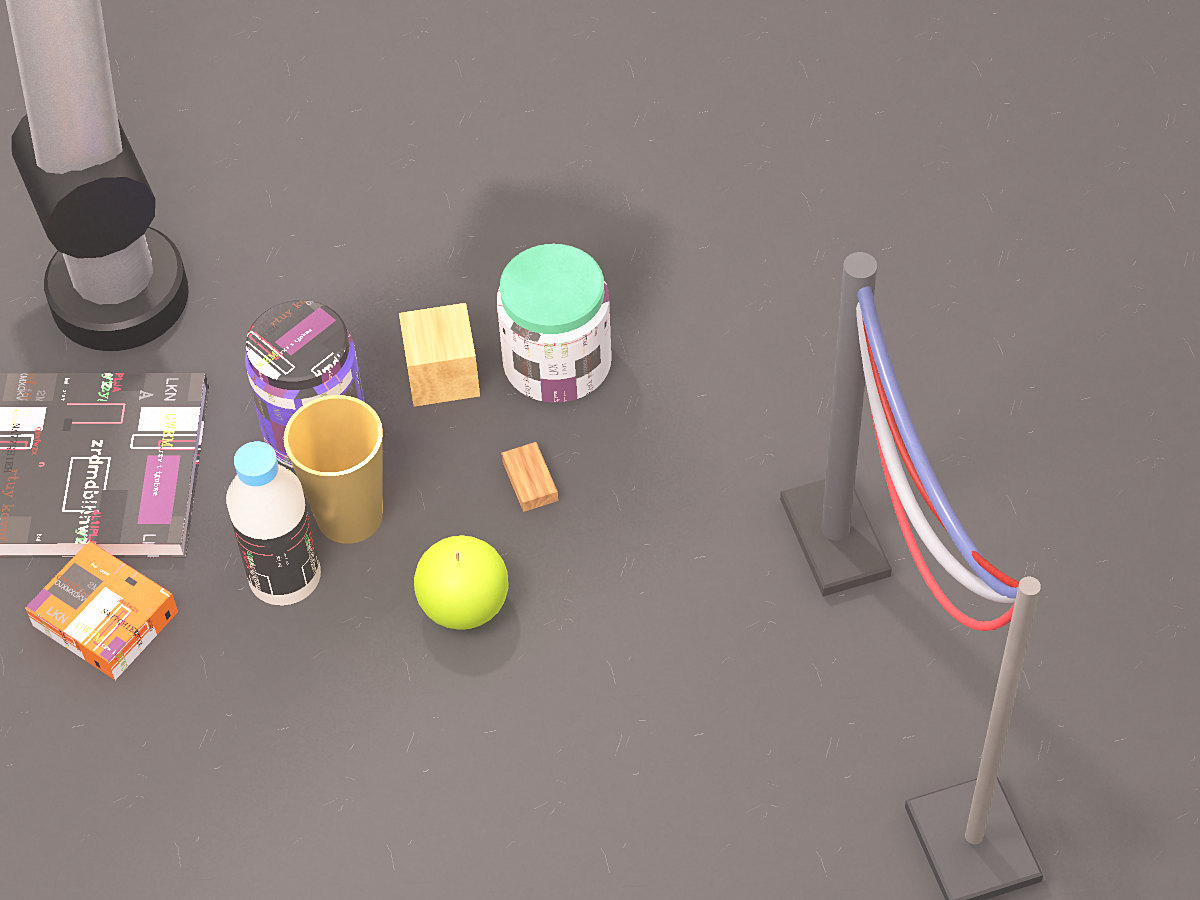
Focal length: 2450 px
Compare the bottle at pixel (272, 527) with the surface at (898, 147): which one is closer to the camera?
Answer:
the bottle at pixel (272, 527)
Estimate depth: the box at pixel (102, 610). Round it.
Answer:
approx. 1.8 metres
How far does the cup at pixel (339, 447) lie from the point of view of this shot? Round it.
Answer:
approx. 1.9 metres
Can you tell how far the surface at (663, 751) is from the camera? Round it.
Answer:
approx. 1.8 metres
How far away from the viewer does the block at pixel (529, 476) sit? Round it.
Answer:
approx. 1.9 metres
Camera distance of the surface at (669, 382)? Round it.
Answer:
approx. 2.0 metres
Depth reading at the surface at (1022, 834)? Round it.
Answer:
approx. 1.7 metres
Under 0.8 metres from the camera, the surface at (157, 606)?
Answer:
nope
